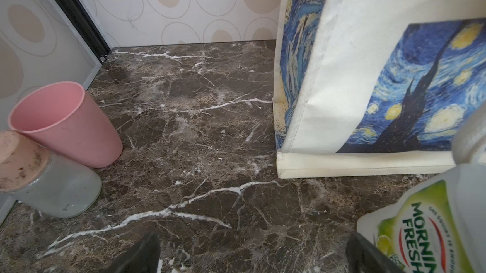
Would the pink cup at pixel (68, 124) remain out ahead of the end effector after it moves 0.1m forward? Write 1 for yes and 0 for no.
1
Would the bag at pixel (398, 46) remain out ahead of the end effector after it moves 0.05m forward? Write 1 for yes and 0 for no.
1
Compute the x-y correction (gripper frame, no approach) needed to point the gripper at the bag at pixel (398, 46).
Shift 3.9in to the right and 3.2in up.
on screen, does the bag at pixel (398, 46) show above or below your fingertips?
In the camera image, the bag at pixel (398, 46) is above the fingertips.
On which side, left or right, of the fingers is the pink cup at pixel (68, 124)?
Looks like left.
